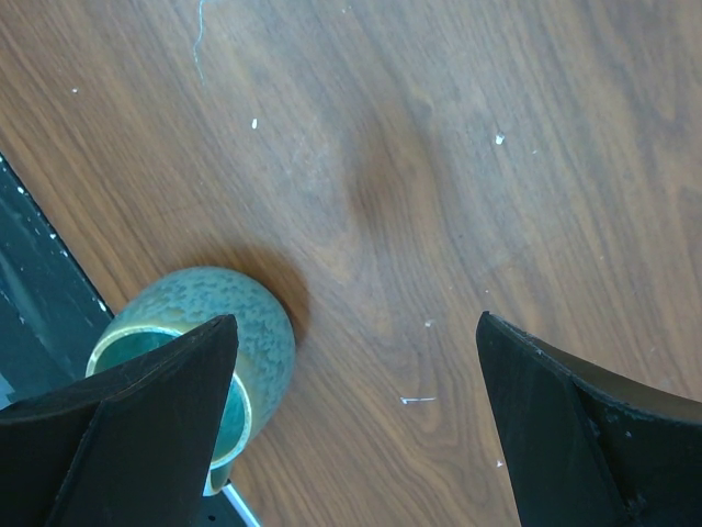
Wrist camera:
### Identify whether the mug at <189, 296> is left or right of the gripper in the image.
left

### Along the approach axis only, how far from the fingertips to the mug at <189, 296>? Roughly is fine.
5 cm

